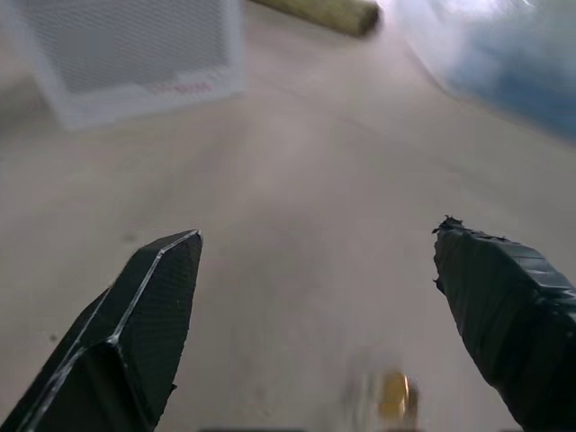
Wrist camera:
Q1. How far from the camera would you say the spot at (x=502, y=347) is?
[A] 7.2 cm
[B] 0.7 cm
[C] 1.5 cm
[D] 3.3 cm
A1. [A] 7.2 cm

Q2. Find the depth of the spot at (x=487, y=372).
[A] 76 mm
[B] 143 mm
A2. [A] 76 mm

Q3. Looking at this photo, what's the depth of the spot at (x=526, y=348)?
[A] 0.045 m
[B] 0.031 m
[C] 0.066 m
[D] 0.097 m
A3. [C] 0.066 m

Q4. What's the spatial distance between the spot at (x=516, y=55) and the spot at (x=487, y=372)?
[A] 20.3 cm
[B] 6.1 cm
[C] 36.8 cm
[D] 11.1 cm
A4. [C] 36.8 cm

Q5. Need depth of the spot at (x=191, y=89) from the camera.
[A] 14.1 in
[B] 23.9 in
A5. [A] 14.1 in

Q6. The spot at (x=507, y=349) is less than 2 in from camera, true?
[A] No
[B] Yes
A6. [A] No

